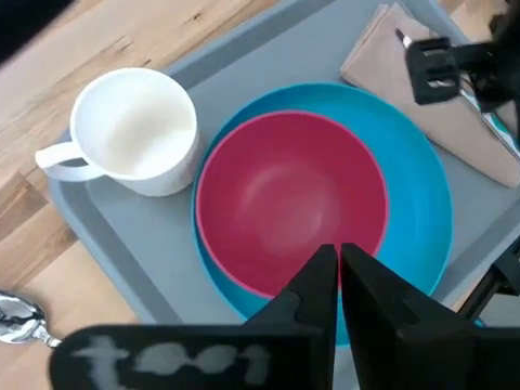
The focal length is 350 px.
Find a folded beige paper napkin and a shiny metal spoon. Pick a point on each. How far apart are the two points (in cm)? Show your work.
Folded beige paper napkin: at (436, 122), depth ~ 39.8 cm
Shiny metal spoon: at (5, 314), depth ~ 29.0 cm
Difference across the image ~ 43.8 cm
Depth difference = 39.8 - 29.0 = 10.8 cm
Total distance = sqrt(difference across the image**2 + depth difference**2) = sqrt(43.8**2 + 10.8**2) = 45.1 cm
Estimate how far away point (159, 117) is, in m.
0.307
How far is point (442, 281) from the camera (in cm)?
36.6
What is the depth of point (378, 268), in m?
0.085
